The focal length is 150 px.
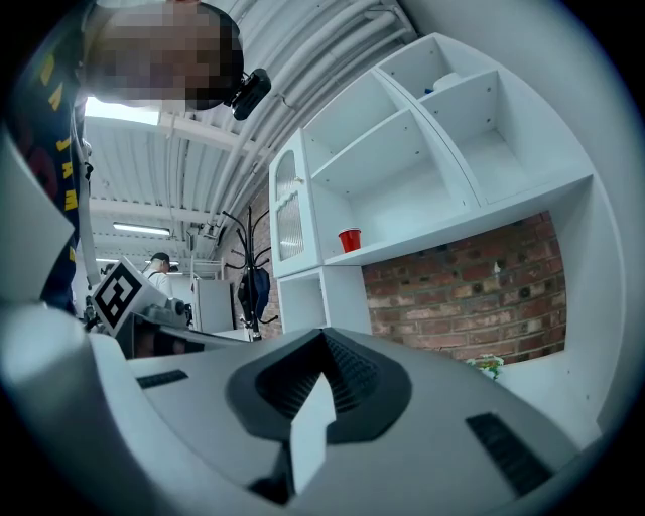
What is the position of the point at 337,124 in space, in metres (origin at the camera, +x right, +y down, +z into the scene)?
(0.062, -0.600, 0.570)

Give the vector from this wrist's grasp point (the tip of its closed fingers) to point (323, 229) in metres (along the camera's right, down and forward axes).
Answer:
(0.005, -0.139, 0.391)

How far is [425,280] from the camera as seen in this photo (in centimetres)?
51.0

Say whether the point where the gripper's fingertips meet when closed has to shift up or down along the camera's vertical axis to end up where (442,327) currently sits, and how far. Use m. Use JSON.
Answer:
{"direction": "down", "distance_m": 0.213}

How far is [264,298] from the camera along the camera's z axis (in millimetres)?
781

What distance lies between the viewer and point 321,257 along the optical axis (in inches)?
18.10

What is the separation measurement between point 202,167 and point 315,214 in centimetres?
228.6

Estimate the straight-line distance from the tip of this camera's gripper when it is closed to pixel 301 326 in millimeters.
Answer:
612

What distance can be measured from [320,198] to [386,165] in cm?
27.1

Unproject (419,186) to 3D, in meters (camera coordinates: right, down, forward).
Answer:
(0.345, -0.246, 0.468)

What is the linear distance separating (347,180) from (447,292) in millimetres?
565

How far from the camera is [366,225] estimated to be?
0.624m

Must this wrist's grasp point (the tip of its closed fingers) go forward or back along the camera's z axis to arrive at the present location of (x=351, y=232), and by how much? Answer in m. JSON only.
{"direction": "forward", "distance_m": 0.347}

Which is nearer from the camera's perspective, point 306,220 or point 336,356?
point 336,356

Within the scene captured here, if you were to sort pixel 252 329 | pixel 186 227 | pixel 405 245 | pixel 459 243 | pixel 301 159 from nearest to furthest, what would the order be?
pixel 405 245 < pixel 459 243 < pixel 301 159 < pixel 252 329 < pixel 186 227

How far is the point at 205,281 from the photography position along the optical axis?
197.6 cm

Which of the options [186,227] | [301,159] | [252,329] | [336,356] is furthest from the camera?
[186,227]

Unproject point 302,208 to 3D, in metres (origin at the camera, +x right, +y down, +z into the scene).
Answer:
(-0.073, -0.165, 0.516)

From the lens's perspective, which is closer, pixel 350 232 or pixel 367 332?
pixel 350 232

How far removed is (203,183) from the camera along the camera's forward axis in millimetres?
1892

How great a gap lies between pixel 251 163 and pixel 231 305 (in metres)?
2.079

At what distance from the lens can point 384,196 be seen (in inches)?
22.30

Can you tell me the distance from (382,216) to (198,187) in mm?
2820

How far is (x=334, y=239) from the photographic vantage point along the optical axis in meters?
0.526

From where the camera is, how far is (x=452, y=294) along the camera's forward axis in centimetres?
44.0

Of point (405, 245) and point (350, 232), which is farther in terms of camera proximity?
point (350, 232)

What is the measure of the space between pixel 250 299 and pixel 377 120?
1110mm
